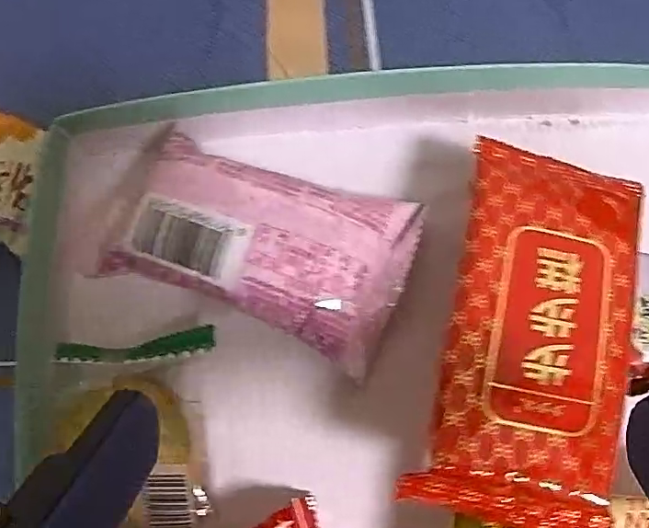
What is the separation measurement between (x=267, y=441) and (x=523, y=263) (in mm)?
101

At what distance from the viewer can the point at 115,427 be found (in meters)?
0.091

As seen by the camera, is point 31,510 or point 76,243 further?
point 76,243

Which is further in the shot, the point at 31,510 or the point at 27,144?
the point at 27,144

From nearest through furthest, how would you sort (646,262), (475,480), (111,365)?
(475,480)
(646,262)
(111,365)

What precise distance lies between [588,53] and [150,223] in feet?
0.627

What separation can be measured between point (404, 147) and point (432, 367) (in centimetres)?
8.3

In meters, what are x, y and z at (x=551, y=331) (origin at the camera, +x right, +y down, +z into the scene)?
(0.061, 0.019, 0.145)

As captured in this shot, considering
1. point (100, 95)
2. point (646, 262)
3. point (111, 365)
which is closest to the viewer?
point (646, 262)

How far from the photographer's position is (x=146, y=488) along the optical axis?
6.42 inches

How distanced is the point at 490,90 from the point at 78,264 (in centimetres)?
17.1

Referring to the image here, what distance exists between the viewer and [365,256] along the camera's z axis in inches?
6.73

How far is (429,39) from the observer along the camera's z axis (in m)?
0.224

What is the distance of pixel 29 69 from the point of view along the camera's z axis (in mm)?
247

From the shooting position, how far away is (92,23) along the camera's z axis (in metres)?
0.250

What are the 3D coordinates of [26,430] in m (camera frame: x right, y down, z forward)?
(-0.103, 0.057, 0.169)

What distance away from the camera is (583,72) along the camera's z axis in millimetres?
184

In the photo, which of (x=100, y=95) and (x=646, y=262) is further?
(x=100, y=95)

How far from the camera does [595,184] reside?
167 mm

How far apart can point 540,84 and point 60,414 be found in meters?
0.210

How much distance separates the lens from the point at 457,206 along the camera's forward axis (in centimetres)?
20.1

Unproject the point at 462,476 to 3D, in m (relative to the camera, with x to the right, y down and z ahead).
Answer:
(0.034, 0.054, 0.133)

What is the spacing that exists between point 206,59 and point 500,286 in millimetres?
161
